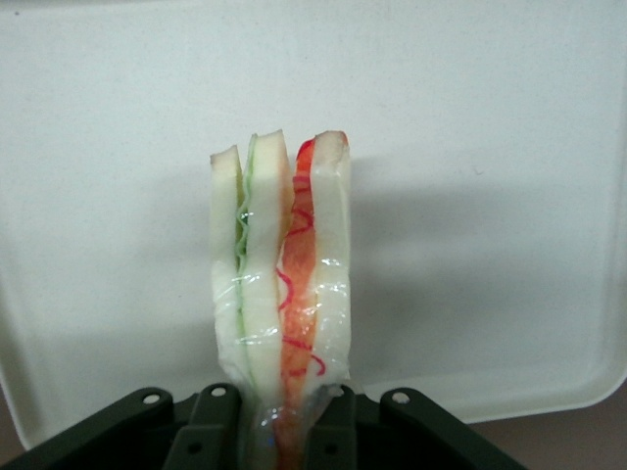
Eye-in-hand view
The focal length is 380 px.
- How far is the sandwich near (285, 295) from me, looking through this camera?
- 4.7 in
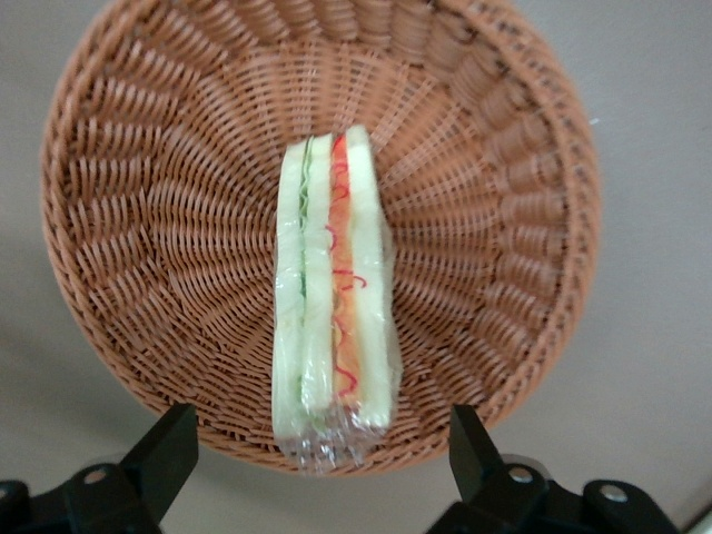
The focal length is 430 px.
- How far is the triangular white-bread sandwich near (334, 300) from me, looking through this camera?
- 7.3 in
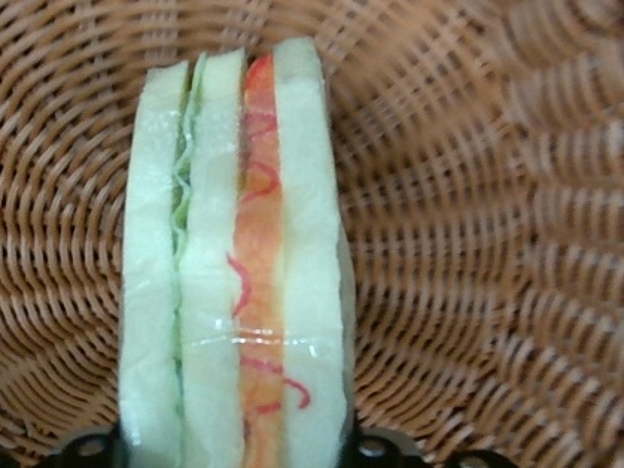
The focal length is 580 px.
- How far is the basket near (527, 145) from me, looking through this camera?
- 6.9 in
